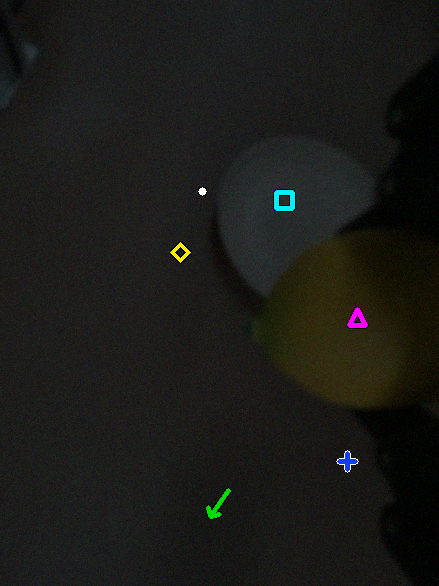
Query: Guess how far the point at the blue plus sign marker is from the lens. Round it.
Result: 33 cm.
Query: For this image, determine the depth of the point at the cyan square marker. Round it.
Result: 38 cm.
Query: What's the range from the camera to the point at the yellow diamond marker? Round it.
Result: 34 cm.
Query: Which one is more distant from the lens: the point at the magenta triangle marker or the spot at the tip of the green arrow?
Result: The spot at the tip of the green arrow.
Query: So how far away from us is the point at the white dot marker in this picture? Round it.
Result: 37 cm.
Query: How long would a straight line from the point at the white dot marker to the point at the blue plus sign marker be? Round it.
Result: 30 cm.
